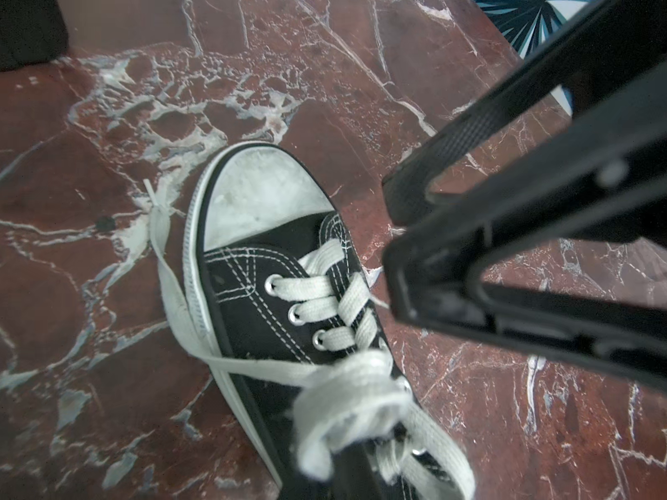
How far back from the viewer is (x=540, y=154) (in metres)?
0.038

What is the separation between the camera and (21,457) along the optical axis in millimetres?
104

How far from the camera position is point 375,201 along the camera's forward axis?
22.0cm

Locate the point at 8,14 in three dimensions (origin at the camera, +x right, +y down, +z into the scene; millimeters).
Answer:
(-156, -105, 129)

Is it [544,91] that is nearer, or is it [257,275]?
[544,91]

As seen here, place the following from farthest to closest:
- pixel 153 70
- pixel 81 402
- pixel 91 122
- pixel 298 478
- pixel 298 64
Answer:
pixel 298 64, pixel 153 70, pixel 91 122, pixel 81 402, pixel 298 478

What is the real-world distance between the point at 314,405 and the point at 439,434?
0.045 m

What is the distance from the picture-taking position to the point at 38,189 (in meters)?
0.135

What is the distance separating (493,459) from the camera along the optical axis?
18.2 centimetres

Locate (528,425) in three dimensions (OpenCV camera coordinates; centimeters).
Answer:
(13.8, 11.7, 20.2)

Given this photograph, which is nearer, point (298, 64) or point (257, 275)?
point (257, 275)

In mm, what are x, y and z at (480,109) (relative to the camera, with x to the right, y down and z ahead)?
(41, -37, 80)

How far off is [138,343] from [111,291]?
0.090 ft

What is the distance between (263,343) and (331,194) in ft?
0.377

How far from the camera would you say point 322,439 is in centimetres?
7.4

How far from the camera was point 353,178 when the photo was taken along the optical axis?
21.9cm

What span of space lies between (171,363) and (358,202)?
5.99 inches

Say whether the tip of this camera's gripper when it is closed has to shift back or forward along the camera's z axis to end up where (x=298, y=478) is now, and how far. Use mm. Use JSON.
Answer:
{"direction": "back", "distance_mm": 34}

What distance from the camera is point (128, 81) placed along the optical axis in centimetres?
17.4

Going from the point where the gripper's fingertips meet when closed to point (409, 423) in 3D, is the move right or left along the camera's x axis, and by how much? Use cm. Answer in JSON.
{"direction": "right", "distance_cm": 2.9}

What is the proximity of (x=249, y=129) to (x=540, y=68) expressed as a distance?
17.2cm

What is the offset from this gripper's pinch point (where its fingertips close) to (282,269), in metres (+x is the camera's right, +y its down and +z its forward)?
(-0.022, -0.042, 0.037)

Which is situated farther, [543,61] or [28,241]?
[28,241]

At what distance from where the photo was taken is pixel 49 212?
0.440 feet

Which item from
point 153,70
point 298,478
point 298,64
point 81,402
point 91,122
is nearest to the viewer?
point 298,478

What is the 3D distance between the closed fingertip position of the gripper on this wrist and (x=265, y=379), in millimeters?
33

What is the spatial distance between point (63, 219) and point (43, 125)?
55mm
